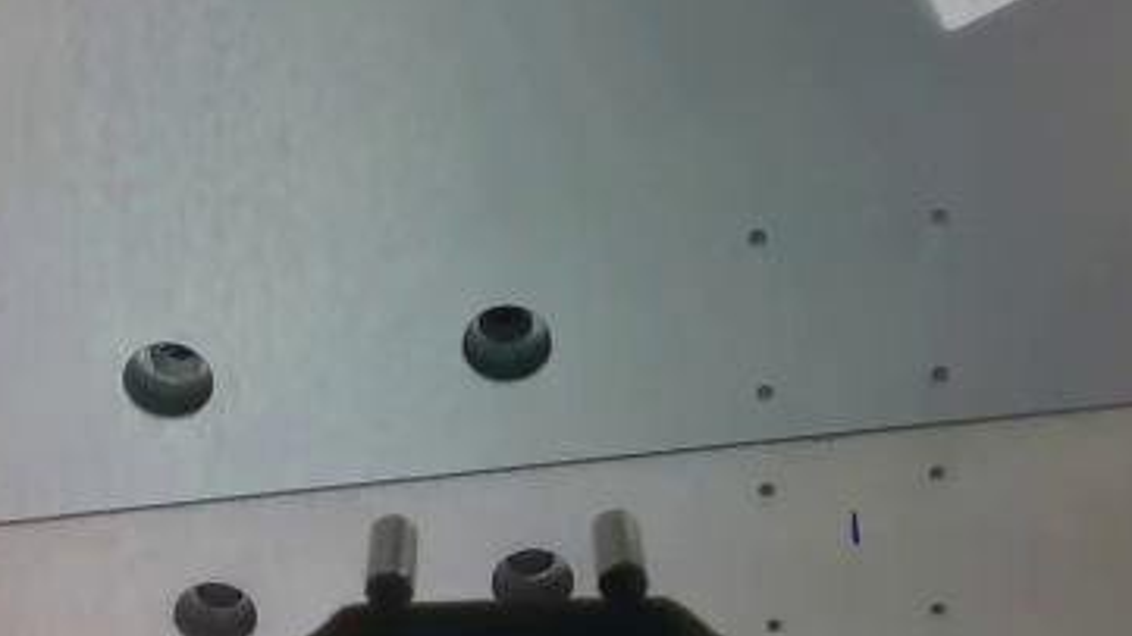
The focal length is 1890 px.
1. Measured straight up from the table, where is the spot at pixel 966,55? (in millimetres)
0 mm
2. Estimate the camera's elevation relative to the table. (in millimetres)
341 mm
